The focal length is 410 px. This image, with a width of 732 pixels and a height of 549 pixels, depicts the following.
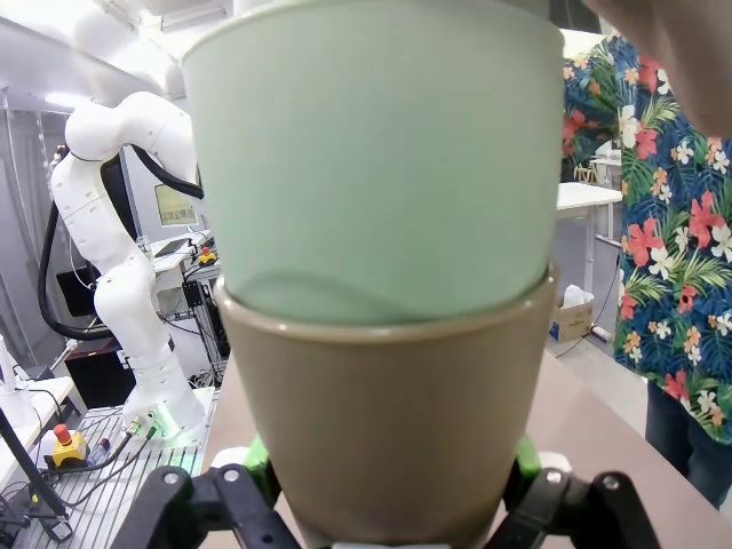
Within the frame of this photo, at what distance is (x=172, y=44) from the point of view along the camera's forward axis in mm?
3229

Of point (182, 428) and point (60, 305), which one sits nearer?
point (182, 428)

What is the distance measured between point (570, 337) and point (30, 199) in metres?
4.970

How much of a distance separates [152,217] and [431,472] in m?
3.609

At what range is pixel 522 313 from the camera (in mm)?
68

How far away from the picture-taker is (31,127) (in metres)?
3.140

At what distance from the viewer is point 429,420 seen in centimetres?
6.9

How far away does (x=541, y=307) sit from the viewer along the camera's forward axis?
0.234ft

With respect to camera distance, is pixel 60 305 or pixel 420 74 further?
pixel 60 305

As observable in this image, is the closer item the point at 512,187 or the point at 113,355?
the point at 512,187

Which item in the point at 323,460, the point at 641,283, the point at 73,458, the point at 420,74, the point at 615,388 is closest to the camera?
the point at 420,74

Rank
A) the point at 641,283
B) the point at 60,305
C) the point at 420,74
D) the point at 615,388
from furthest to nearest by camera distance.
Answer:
the point at 60,305, the point at 615,388, the point at 641,283, the point at 420,74

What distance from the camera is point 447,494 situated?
0.079 metres

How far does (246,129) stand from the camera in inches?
2.25

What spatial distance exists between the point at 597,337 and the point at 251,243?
267.3cm

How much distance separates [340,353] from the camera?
64 millimetres

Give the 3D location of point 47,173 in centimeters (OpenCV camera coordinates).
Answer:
(-359.1, -133.5, 350.3)

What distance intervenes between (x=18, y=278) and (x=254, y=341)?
4385 mm

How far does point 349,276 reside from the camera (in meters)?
0.062

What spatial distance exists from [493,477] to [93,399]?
2.553 metres

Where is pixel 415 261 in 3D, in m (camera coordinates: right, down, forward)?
(0.007, -0.005, 0.060)

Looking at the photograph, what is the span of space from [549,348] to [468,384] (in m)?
2.480

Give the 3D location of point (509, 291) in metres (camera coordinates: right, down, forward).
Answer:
(0.024, 0.000, 0.068)
